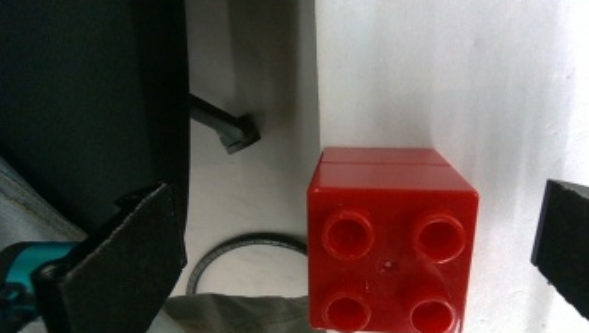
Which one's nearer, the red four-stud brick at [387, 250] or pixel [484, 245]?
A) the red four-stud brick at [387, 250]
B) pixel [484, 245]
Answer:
A) the red four-stud brick at [387, 250]
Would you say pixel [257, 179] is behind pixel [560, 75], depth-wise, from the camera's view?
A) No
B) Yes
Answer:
B) Yes
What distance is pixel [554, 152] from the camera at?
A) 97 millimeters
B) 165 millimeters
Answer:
A) 97 millimeters
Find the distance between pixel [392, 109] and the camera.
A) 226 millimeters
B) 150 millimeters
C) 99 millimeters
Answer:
C) 99 millimeters
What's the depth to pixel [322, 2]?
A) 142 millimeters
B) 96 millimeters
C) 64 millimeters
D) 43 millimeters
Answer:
B) 96 millimeters
